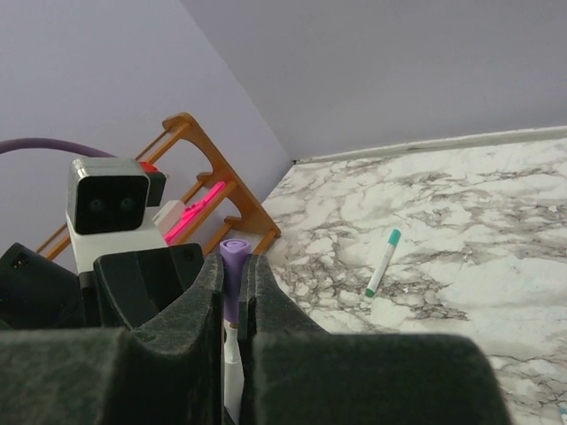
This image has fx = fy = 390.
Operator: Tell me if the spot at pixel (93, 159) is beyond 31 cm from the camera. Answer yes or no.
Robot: no
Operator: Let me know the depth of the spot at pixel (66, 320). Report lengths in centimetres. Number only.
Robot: 25.7
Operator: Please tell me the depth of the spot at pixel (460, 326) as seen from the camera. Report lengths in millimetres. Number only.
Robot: 447
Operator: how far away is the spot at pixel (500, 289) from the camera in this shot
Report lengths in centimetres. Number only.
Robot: 45.5
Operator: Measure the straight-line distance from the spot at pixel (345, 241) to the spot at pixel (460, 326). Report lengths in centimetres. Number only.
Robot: 25.1
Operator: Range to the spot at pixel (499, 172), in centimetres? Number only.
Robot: 59.4
